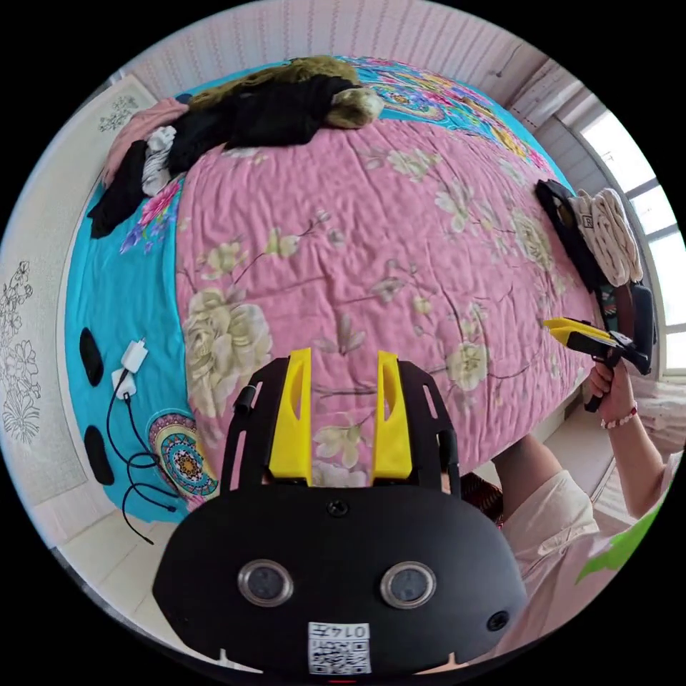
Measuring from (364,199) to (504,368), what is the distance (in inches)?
16.00

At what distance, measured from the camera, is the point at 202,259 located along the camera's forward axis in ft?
0.89

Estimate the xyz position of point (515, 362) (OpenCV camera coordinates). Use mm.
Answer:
(337, 26, 310)

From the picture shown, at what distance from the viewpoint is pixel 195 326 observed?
0.892 ft

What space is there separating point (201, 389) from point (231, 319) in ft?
0.38

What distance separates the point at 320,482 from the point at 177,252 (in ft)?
1.56

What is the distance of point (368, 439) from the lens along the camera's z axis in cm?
27.3

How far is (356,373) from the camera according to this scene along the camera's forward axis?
0.28 metres

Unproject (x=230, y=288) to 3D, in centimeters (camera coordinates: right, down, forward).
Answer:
(-17.8, -9.5, 27.5)

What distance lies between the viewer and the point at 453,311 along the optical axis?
304mm

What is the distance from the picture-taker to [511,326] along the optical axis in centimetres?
31.2

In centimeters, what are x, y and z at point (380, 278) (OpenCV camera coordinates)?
(5.6, -11.1, 29.9)

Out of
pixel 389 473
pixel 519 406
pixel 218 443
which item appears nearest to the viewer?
pixel 389 473

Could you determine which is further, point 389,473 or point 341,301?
point 341,301

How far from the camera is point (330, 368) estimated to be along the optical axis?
0.28 metres

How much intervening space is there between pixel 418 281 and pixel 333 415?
245 millimetres

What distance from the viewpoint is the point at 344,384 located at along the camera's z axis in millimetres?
277

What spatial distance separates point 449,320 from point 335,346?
0.629 feet

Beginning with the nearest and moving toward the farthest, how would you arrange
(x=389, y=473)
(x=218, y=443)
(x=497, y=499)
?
(x=389, y=473), (x=218, y=443), (x=497, y=499)

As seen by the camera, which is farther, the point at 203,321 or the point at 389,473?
the point at 203,321

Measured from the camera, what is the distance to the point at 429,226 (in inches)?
12.29

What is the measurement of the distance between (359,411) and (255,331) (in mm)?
187

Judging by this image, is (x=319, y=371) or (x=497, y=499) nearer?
(x=319, y=371)
